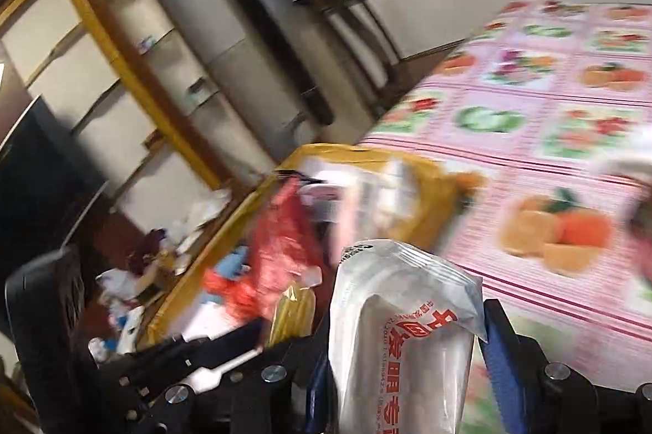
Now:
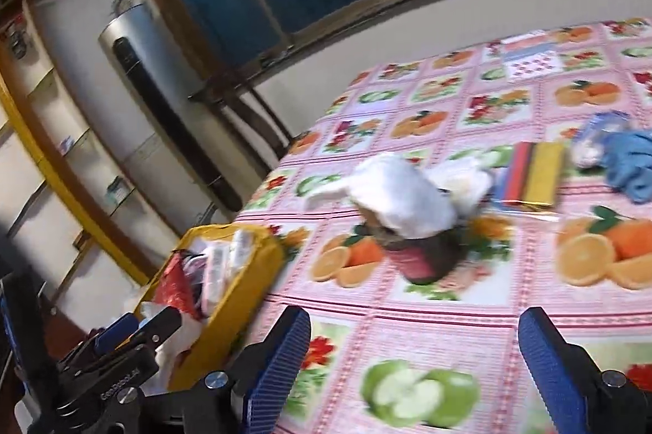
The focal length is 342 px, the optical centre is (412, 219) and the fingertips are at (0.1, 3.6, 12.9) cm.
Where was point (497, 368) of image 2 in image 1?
out of view
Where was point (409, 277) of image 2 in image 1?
out of view
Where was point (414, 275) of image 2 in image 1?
out of view
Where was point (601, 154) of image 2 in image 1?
out of view
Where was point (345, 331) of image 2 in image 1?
[561, 339]
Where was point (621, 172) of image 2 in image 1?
out of view
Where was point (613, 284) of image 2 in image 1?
out of view
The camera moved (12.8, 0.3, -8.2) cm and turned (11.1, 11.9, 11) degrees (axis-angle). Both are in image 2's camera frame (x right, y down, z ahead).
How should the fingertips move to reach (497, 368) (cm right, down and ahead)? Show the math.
Same point in image 1: out of view, so can't triangulate
Depth ≈ 20.0 cm
Right of the camera ≈ 5.5 cm
Down from the camera ≈ 9.6 cm
Offset = (right, down, depth) - fingertips = (5.5, 9.6, 20.0) - (0.1, 3.6, 12.9) = (5.4, 6.0, 7.1) cm
Between the fingers? no
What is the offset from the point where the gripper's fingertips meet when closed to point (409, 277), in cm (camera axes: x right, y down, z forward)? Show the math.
Same point in image 1: out of view, so can't triangulate
Depth ≈ 27.4 cm
Right of the camera = (x - centre x) * depth / focal length = (409 - 412) * 27.4 / 342 = -0.2 cm
Down from the camera = (y - centre y) * depth / focal length = (277 - 219) * 27.4 / 342 = 4.6 cm
Offset = (right, down, depth) - fingertips = (-0.2, 4.6, 27.4) - (0.1, 3.6, 12.9) = (-0.3, 1.0, 14.5) cm
Between the fingers? no
